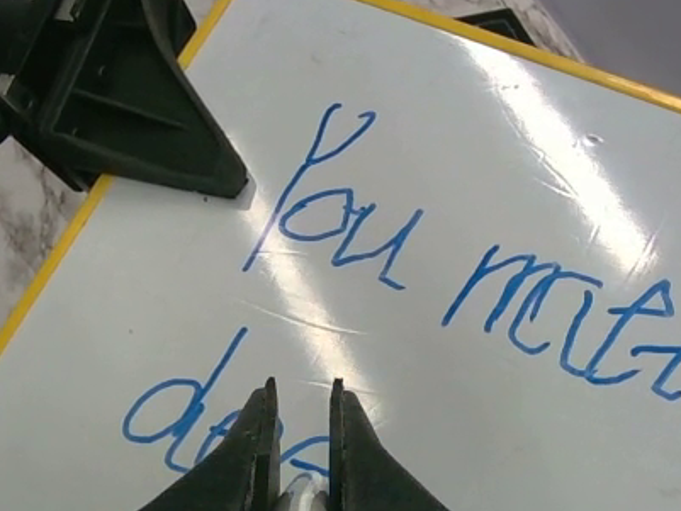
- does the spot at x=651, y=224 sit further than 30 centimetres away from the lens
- no
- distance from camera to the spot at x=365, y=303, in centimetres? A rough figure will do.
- Roughly 25 centimetres from the viewpoint.
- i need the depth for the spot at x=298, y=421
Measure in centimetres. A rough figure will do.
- Roughly 24 centimetres.
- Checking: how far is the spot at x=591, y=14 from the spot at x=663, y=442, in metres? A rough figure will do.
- They're about 0.69 metres apart.
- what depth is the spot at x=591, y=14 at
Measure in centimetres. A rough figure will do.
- That's 79 centimetres.
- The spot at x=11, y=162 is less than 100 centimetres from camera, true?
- yes
